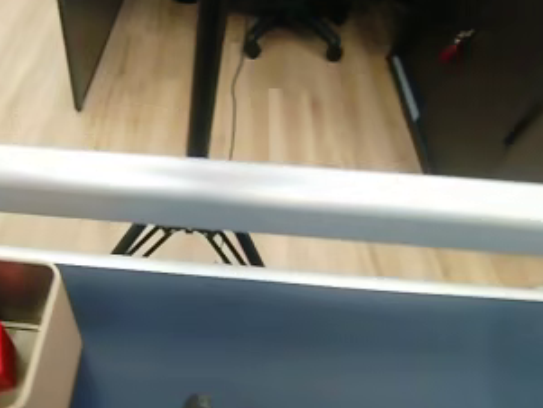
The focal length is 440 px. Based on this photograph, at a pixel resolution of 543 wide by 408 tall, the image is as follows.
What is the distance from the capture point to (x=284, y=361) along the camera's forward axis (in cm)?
25.8

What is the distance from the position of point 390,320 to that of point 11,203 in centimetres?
22.9

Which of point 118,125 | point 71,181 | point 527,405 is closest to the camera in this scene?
point 71,181

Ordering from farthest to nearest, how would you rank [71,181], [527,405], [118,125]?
[118,125] → [527,405] → [71,181]

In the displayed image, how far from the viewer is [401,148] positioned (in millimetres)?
1711

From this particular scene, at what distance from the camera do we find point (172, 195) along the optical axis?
21.5 cm

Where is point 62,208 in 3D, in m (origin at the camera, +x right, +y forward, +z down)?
(-0.105, 0.208, 0.002)

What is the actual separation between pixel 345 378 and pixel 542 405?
10.8 centimetres

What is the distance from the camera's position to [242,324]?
0.265 metres

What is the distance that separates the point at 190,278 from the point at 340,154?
140.7cm

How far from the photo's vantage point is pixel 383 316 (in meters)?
0.290

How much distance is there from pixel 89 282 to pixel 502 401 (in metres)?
0.245

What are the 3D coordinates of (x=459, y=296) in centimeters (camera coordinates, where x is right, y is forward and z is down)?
(11.1, 31.0, 6.0)

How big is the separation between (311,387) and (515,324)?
0.444 ft

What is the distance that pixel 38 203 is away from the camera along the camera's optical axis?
0.668 feet

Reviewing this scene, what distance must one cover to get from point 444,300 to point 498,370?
4.7 cm

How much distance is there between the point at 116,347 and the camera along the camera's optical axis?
0.780 feet

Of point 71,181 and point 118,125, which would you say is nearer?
point 71,181

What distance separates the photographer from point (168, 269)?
274mm

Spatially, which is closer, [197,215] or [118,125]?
[197,215]

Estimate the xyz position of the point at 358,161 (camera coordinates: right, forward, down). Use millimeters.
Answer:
(270, 1634, -133)

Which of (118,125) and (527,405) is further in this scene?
(118,125)

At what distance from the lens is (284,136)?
1.639 metres
